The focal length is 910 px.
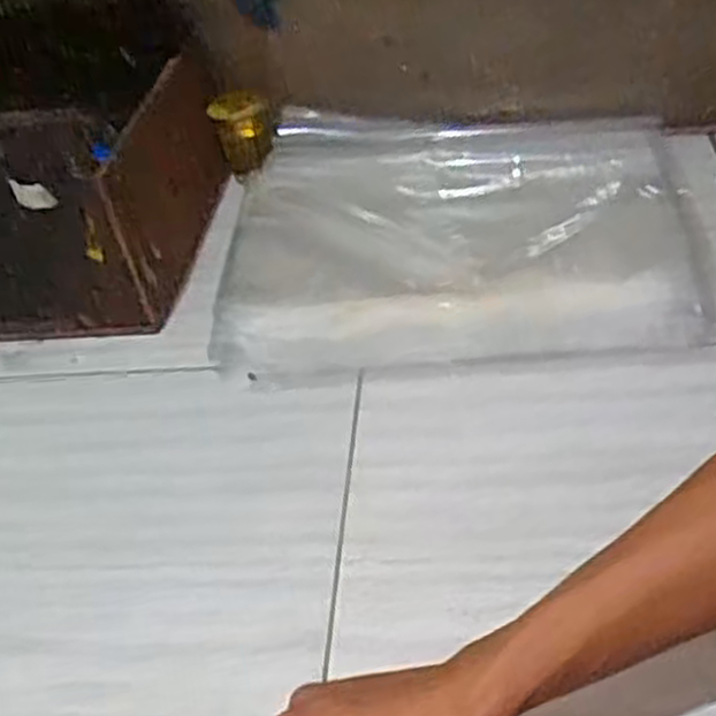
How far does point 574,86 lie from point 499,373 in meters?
0.39

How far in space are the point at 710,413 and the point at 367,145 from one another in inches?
19.77

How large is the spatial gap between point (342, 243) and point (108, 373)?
0.856 feet

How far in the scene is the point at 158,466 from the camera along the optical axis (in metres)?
0.79

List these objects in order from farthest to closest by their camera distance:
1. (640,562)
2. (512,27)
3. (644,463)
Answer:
(512,27) > (644,463) > (640,562)

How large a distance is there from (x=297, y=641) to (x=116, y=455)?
0.867 ft

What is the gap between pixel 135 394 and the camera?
852 mm

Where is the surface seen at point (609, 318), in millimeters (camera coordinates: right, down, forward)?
(227, -36, 805)

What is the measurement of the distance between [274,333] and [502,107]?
1.274 feet

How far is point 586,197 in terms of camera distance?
0.90 metres

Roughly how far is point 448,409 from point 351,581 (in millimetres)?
191

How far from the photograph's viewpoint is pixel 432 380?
804 mm

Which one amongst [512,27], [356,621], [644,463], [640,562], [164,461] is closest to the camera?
[640,562]

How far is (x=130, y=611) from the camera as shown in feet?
2.22

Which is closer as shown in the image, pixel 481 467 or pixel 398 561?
pixel 398 561

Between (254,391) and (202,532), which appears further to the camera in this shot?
(254,391)

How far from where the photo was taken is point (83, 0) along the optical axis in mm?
855

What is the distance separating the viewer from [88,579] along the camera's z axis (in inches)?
27.82

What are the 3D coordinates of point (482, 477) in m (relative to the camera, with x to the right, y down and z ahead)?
(0.102, 0.097, 0.728)

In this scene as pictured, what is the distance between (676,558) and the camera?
43.8cm

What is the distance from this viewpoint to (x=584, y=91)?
1.00m

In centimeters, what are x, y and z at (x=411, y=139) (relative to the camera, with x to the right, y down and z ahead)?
(6.2, -24.5, 102.9)

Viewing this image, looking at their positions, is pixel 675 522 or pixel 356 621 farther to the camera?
pixel 356 621
